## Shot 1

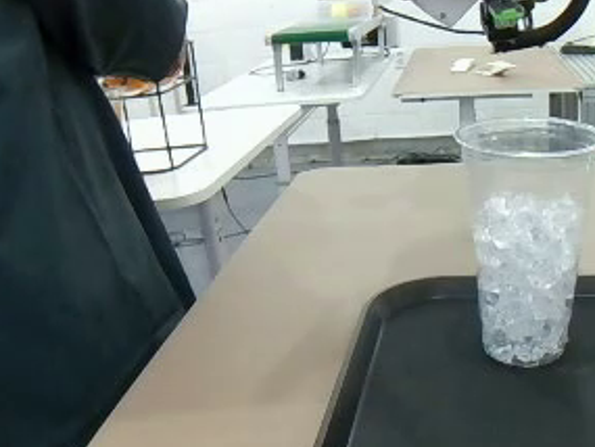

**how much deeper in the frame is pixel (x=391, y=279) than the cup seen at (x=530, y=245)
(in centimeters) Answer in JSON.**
{"answer_cm": 19.5}

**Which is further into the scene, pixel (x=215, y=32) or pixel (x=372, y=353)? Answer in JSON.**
{"answer": "pixel (x=215, y=32)"}

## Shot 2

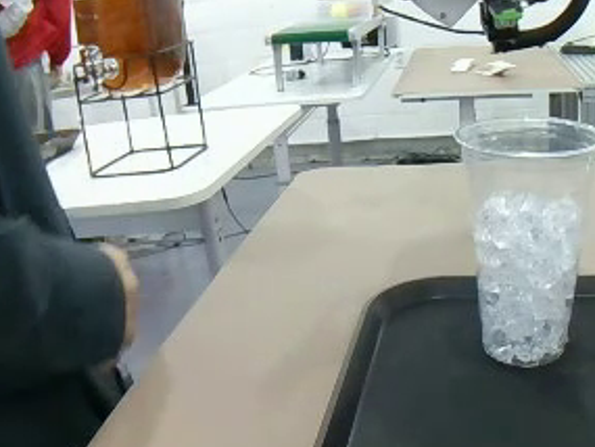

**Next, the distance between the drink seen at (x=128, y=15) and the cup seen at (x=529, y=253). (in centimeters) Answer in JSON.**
{"answer_cm": 76.6}

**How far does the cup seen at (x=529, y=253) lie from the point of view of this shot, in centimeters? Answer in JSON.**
{"answer_cm": 43.0}

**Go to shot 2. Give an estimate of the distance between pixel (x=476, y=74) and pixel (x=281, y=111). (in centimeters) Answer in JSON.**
{"answer_cm": 121.7}

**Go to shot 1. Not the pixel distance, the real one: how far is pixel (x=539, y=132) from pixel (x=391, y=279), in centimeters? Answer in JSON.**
{"answer_cm": 20.5}

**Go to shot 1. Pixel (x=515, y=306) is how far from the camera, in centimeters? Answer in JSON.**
{"answer_cm": 44.6}

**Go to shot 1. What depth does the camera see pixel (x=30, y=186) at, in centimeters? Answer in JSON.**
{"answer_cm": 50.1}

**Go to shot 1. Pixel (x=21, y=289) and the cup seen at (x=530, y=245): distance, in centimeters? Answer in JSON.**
{"answer_cm": 33.6}

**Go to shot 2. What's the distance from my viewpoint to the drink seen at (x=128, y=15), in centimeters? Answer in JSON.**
{"answer_cm": 102.2}

